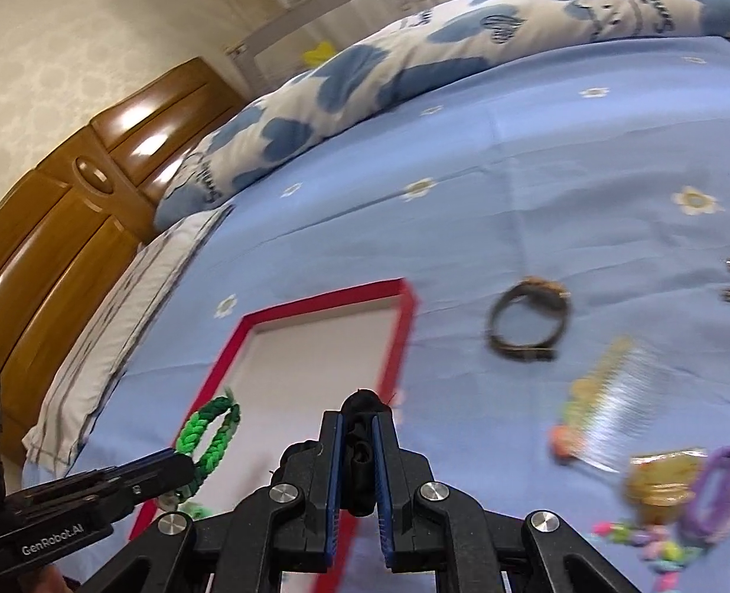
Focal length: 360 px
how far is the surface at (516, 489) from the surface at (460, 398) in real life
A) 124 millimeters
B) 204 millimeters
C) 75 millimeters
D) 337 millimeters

C) 75 millimeters

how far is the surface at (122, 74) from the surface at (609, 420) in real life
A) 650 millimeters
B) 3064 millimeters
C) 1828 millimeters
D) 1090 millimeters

C) 1828 millimeters

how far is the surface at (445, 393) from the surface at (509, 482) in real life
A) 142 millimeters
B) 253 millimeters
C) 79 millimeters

C) 79 millimeters

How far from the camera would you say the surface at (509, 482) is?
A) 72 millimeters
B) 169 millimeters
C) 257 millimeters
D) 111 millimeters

B) 169 millimeters

